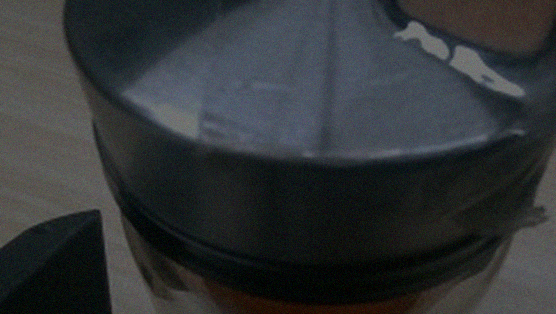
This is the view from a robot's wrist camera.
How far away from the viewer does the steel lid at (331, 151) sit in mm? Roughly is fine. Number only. 46
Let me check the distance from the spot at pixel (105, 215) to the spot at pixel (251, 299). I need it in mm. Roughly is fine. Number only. 157
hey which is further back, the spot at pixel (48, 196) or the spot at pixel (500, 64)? spot at pixel (48, 196)
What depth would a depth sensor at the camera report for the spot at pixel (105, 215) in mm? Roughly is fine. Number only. 204
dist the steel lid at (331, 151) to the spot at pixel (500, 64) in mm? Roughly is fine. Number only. 23
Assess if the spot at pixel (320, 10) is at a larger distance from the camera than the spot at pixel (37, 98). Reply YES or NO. NO
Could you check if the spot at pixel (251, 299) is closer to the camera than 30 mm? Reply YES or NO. NO
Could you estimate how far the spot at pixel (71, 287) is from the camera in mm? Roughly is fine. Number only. 77
